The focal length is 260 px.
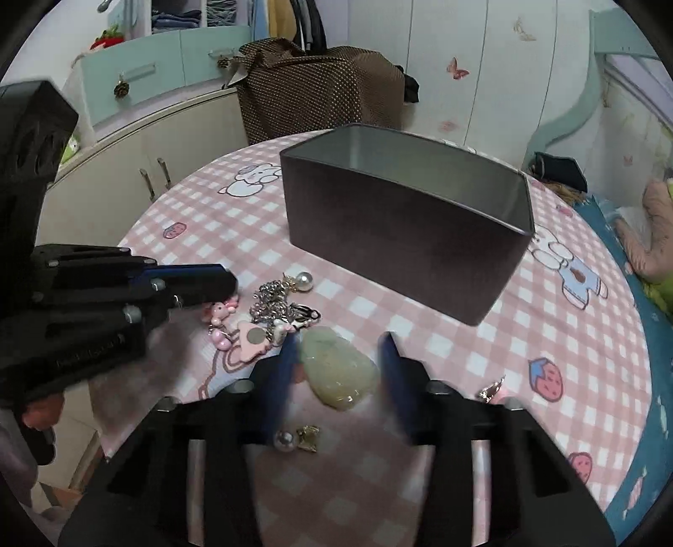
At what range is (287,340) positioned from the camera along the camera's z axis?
0.376 feet

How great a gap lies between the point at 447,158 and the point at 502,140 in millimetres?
1416

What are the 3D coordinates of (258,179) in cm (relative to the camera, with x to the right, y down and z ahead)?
(-8.4, -10.3, 26.0)

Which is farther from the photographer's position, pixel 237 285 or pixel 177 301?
pixel 237 285

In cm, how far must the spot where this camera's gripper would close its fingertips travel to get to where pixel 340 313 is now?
2.0

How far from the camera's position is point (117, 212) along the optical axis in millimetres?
510

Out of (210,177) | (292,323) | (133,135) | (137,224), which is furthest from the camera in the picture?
(133,135)

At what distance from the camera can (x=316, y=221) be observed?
154 millimetres

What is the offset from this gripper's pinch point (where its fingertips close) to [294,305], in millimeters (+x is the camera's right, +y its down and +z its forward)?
(-24, -19, 15)

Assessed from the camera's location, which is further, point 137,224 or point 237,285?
point 137,224

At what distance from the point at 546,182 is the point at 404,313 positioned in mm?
1333

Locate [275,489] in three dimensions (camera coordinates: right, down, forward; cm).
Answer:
(-2.5, 9.0, 7.8)

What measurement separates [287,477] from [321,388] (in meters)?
0.045

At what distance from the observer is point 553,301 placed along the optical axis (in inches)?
5.70

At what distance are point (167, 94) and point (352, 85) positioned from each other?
62.0cm

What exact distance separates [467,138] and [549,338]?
4.809ft

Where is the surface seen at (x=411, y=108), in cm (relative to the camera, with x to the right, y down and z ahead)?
(42.2, -93.2, 120.9)

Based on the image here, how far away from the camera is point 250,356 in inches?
4.77

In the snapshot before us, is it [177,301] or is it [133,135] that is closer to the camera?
[177,301]

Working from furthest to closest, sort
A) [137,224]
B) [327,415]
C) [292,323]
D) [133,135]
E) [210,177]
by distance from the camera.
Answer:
[133,135] > [210,177] > [137,224] > [292,323] > [327,415]

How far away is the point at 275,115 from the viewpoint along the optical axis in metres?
0.799

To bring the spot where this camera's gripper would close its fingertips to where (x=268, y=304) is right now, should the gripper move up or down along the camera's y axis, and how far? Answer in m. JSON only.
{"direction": "up", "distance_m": 0.019}

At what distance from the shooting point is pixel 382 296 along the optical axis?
0.499ft

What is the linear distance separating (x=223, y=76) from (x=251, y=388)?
1.106 metres

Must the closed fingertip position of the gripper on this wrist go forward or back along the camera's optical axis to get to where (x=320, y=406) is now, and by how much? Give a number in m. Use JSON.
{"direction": "back", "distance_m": 0.022}

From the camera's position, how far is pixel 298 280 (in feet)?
0.499

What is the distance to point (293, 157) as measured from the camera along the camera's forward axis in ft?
0.434
